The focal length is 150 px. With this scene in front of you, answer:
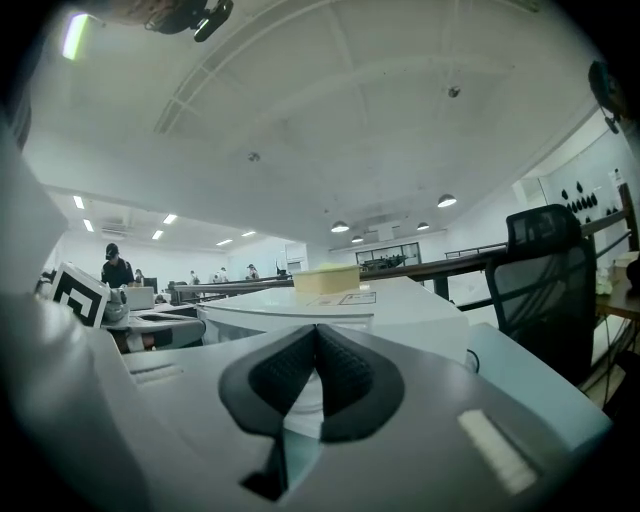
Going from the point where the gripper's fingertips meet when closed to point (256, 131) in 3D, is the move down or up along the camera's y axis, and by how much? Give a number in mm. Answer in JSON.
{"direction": "up", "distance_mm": 2146}

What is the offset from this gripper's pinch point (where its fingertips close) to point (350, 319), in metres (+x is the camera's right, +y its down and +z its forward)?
(0.042, 0.017, 0.045)

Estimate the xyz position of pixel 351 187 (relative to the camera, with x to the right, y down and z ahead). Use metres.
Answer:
(0.906, -1.780, 3.824)

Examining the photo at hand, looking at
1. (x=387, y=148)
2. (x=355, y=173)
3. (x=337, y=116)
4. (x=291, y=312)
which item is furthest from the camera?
(x=355, y=173)

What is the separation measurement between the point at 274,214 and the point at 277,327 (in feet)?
12.803

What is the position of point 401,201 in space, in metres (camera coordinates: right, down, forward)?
(2.700, -1.686, 4.382)

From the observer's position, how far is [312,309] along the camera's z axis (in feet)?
0.616

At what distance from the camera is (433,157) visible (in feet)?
8.651

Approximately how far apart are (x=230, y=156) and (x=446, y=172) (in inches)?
200.28

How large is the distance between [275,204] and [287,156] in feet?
4.236

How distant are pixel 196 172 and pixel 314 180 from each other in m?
2.533

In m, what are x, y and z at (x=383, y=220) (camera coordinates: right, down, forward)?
(2.401, -1.215, 5.210)

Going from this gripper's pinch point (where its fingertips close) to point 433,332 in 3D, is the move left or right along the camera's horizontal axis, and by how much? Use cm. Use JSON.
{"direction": "right", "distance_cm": 11.3}

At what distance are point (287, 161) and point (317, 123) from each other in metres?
1.009

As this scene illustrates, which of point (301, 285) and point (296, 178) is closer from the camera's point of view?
point (301, 285)

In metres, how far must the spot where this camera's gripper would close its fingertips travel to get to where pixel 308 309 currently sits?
0.085

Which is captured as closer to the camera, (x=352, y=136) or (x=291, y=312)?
(x=291, y=312)

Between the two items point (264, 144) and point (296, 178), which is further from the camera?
point (296, 178)

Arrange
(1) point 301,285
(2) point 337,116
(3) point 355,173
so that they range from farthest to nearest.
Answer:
1. (3) point 355,173
2. (2) point 337,116
3. (1) point 301,285

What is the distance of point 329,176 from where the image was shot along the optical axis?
340.2 cm

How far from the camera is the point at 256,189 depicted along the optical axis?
3148 mm

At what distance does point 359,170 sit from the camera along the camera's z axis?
324.6cm

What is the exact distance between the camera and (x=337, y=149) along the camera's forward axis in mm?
2678

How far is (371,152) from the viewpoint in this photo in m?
2.738

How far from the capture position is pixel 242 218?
3.094 meters

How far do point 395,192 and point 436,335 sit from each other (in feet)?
15.783

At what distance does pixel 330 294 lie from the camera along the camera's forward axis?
0.891 feet
